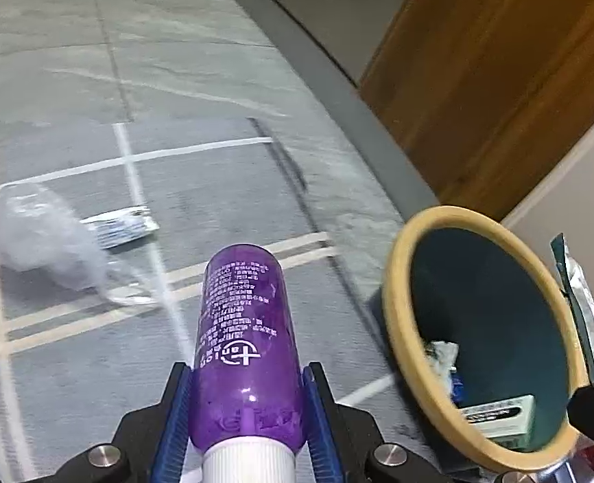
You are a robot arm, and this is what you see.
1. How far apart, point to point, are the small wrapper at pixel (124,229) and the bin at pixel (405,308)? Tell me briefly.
My estimate is 20.8 centimeters.
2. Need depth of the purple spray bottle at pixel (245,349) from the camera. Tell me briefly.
10.9 centimeters from the camera.
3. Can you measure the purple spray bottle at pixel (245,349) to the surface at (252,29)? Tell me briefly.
Roughly 116.9 centimeters.
